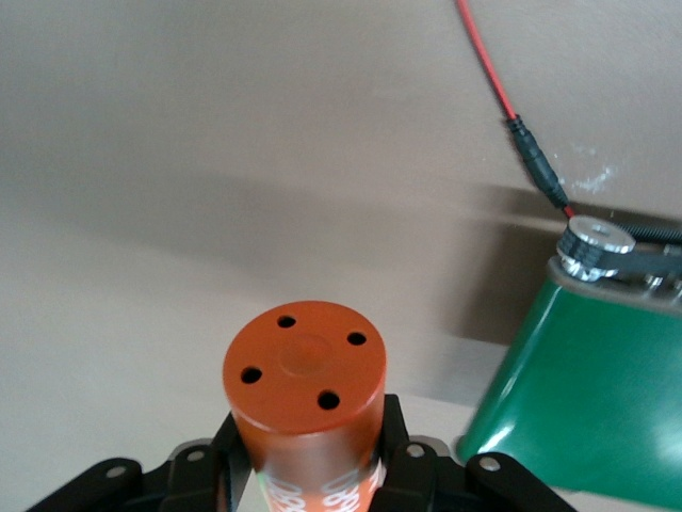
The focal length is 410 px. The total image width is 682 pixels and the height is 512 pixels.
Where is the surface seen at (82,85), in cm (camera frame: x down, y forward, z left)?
(-9.8, 23.1, 14.8)

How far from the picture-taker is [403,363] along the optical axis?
318 mm

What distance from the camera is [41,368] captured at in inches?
14.77

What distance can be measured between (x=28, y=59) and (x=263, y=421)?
0.815ft

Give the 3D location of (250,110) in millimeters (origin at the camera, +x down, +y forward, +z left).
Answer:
(-83, 228, 52)

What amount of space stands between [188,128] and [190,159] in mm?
19

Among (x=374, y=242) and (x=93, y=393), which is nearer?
(x=374, y=242)

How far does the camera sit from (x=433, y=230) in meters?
0.255

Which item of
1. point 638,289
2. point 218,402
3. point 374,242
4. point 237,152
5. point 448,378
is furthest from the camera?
point 218,402

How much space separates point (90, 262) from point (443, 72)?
0.272 meters

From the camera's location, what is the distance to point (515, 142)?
22.0cm

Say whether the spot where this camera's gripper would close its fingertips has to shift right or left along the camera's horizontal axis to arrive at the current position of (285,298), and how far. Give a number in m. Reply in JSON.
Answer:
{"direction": "left", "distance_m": 0.032}

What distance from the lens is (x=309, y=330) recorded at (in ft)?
0.416

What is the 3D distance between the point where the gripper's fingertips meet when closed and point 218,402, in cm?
24.2

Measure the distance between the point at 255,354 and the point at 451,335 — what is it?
8.15 inches

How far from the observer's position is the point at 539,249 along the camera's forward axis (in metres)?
0.252

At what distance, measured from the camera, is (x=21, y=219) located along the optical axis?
28.6 cm

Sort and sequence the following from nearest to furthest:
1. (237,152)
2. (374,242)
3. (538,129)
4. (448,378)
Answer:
(538,129)
(237,152)
(374,242)
(448,378)

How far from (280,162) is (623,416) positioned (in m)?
0.239

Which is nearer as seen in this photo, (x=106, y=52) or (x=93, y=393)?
(x=106, y=52)

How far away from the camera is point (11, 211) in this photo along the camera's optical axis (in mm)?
283

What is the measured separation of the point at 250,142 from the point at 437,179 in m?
0.109

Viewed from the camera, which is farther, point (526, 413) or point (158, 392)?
point (158, 392)

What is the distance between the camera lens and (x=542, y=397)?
22.6 centimetres

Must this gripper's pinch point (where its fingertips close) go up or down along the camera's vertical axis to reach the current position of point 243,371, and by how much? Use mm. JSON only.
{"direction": "up", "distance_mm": 31}

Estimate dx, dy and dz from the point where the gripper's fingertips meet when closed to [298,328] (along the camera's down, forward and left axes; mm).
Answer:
(-41, -37, 4)

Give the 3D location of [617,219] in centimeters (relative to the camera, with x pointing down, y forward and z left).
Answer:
(-2.4, 23.6, -15.8)
